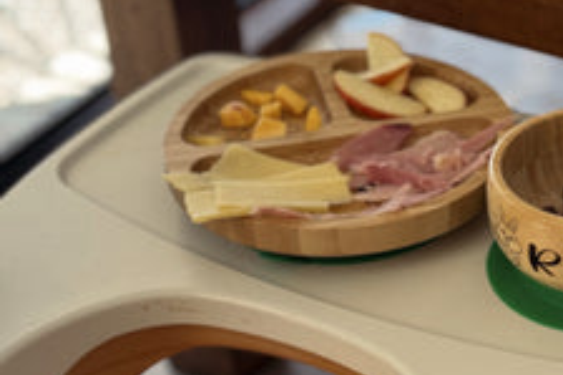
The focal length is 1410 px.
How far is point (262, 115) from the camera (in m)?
1.03
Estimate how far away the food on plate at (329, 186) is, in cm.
95.1
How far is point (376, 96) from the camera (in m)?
1.02
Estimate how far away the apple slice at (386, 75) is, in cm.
103.7
